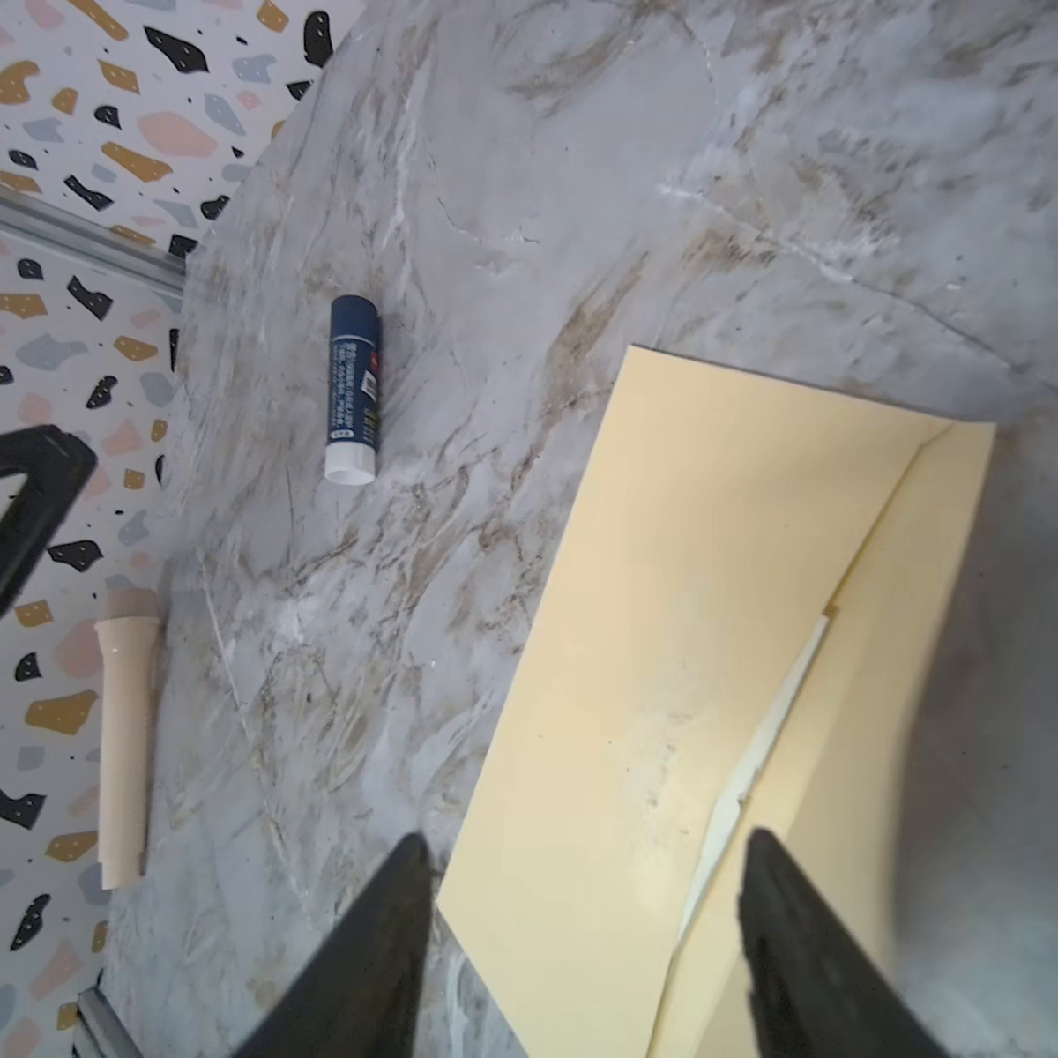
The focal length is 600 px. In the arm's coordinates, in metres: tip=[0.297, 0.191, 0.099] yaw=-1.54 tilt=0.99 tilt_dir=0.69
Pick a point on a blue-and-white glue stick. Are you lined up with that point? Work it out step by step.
Blue-and-white glue stick: pixel (355, 324)
Spot straight below the gripper: (798, 793)
Gap right in the image ≈ -0.221 m
Gap up in the image ≈ 0.208 m
Image right, in the arm's axes = (cos(yaw), sin(yaw)) = (cos(-1.54), sin(-1.54)) = (0.031, -1.000)
Image up, in the arm's axes = (-sin(yaw), cos(yaw)) = (1.000, 0.031)
Move = gap right * image right + gap up * image up = -0.221 * (0.031, -1.000) + 0.208 * (1.000, 0.031) = (0.201, 0.227) m
Target = tip + move = (0.297, 0.191) + (0.201, 0.227) = (0.498, 0.418) m
Length of the move = sqrt(0.201^2 + 0.227^2) = 0.303 m
Lined up (within 0.02 m)? 0.303 >= 0.02, so no
